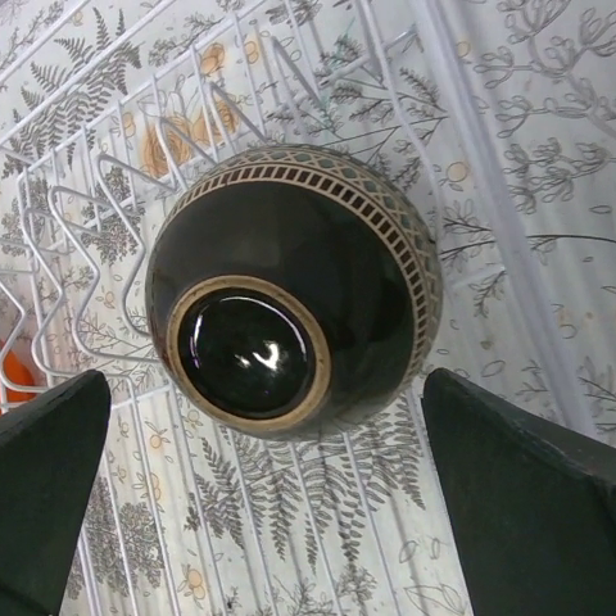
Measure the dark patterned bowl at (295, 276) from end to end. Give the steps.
Actual size: about 10.0 cm
Edge pixels: (188, 397), (397, 188)
Size in the image = sqrt((397 - 188)^2 + (397 - 188)^2) = 296 px
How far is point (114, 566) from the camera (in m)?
0.344
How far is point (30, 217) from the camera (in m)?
0.408
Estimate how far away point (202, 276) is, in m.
0.169
